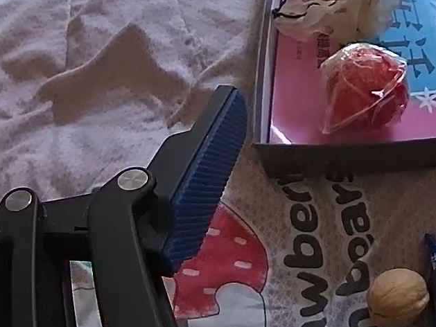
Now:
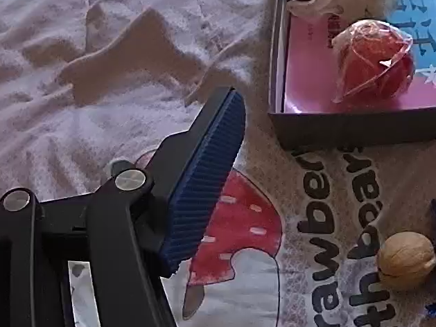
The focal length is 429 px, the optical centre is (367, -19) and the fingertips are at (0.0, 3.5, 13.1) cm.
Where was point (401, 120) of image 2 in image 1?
[394, 150]
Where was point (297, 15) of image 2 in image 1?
[284, 33]
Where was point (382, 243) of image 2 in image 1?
[373, 281]
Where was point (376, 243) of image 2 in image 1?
[366, 279]
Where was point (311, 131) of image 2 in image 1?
[299, 160]
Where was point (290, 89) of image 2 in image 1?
[276, 115]
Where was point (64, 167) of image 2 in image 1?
[44, 191]
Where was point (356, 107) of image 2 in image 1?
[346, 138]
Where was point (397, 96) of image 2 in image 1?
[390, 126]
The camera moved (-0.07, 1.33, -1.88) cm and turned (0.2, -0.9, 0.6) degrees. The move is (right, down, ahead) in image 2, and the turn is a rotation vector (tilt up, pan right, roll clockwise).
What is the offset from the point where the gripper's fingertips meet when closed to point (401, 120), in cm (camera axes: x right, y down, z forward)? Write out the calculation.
Same point in image 1: (394, 150)
Lens distortion: too large to triangulate
Estimated depth ≈ 24.2 cm
Right of the camera ≈ 2.0 cm
Down from the camera ≈ 8.1 cm
Offset = (right, down, depth) − fingertips = (2.0, 8.1, 24.2) − (0.0, 3.5, 13.1) = (2.0, 4.6, 11.1) cm
Is that point where the fingertips would close? no
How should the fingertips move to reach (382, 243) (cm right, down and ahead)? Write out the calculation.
Same point in image 1: (373, 281)
Lens distortion: too large to triangulate
Estimated depth ≈ 20.7 cm
Right of the camera ≈ 0.8 cm
Down from the camera ≈ 14.6 cm
Offset = (right, down, depth) − fingertips = (0.8, 14.6, 20.7) − (0.0, 3.5, 13.1) = (0.8, 11.1, 7.6) cm
Is that point where the fingertips would close? no
